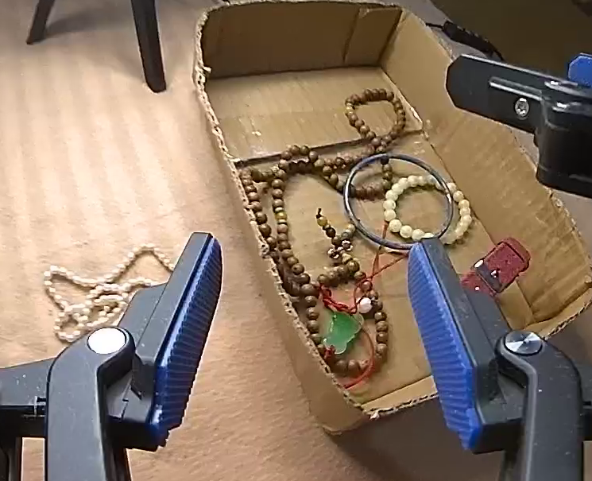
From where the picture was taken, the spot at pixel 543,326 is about 0.26 m away.
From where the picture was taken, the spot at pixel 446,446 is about 0.24 m away.
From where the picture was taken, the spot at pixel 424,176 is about 0.32 m away.
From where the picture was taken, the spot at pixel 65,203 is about 0.27 m away.
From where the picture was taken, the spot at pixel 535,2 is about 1.24 m away.
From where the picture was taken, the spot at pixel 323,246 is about 0.29 m away.
